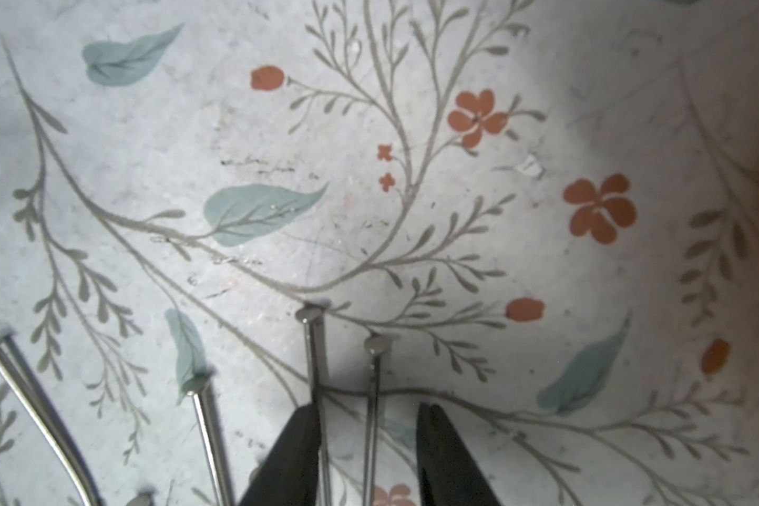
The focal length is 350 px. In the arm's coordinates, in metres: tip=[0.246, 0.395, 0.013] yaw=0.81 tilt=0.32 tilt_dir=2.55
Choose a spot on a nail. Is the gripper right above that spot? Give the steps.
Nail: at (309, 315)
Where the gripper would land: (376, 419)
Offset right in the picture ≈ -0.018 m
Offset up in the picture ≈ 0.029 m
Picture right, in the arm's axes = (cos(yaw), sin(yaw)) = (cos(0.81), sin(0.81)) = (0.689, 0.724)
Picture up, in the arm's axes = (-sin(yaw), cos(yaw)) = (-0.724, 0.689)
Move = offset right × picture right + offset up × picture up = -0.018 × (0.689, 0.724) + 0.029 × (-0.724, 0.689) = (-0.033, 0.007) m
Target = tip + move = (0.246, 0.395) + (-0.033, 0.007) = (0.213, 0.402) m
Length of the move = √((-0.033)² + 0.007²) = 0.034 m
Lined up (within 0.02 m)? 0.034 ≥ 0.02, so no
